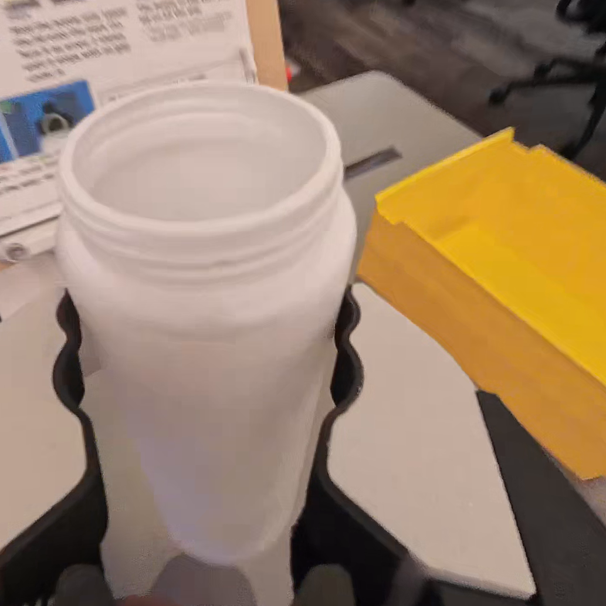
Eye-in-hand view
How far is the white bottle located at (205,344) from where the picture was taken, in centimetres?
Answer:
Its depth is about 10 cm.
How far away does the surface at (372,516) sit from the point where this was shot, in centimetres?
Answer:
Depth: 7 cm.
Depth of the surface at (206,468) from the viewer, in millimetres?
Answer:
It's roughly 133 mm from the lens.
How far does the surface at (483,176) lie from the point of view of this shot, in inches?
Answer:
It's 23 in away.
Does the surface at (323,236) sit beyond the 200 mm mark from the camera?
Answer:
Nope
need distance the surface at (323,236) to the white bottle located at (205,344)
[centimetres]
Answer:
Close to 3 cm.
